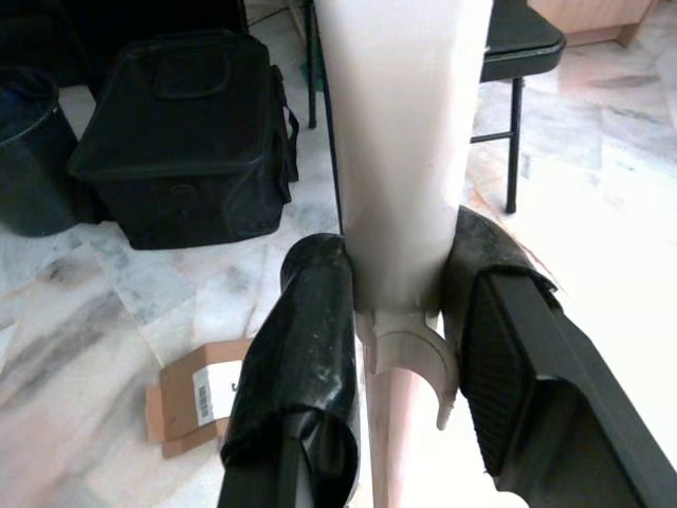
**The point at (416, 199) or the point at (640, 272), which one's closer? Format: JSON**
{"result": "point at (416, 199)"}

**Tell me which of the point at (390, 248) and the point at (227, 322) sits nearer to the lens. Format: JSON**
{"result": "point at (390, 248)"}

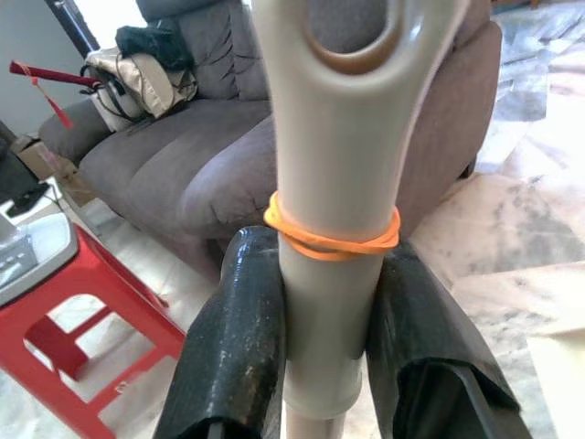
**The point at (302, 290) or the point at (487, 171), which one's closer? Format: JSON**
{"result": "point at (302, 290)"}

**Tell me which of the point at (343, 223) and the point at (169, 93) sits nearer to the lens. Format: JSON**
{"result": "point at (343, 223)"}

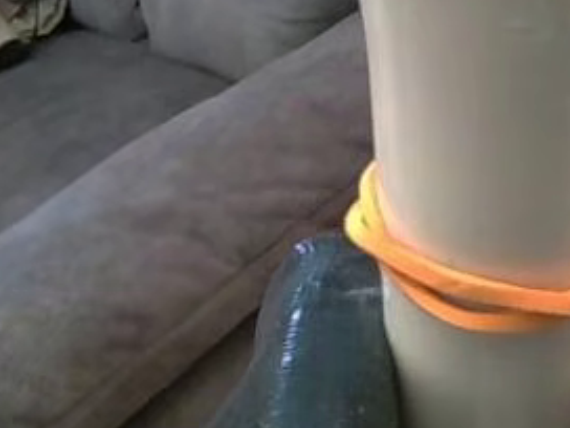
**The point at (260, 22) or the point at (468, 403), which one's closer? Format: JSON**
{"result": "point at (468, 403)"}

